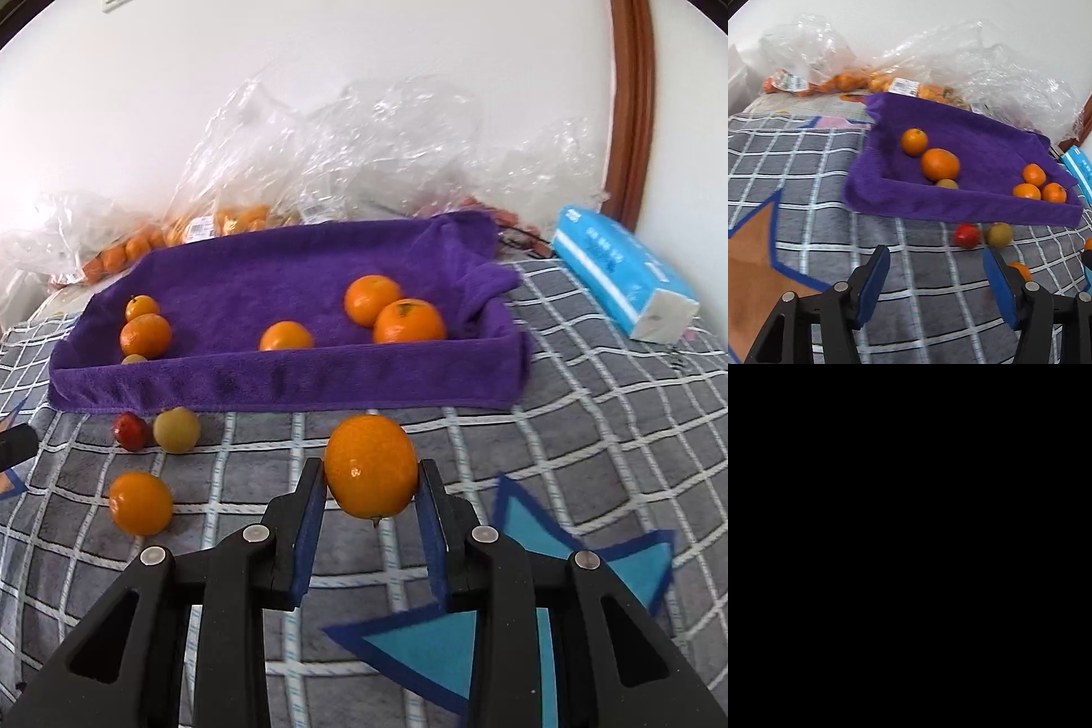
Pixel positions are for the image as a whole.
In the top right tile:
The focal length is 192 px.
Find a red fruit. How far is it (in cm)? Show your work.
Location: (967, 235)
Endpoints: (964, 248), (972, 224)
Span in pixels = √((972 - 964)² + (248 - 224)²) = 25 px
Physical span ≈ 2.2 cm
Depth = focal length × physical span / span in pixels = 192 × 2.2 / 25 = 16.9 cm
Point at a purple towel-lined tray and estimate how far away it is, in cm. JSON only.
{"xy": [971, 208], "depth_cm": 17.9}
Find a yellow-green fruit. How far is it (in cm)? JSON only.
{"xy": [1000, 235], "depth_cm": 17.6}
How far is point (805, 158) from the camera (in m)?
0.171
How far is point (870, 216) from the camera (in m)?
0.160
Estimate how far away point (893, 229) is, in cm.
15.8
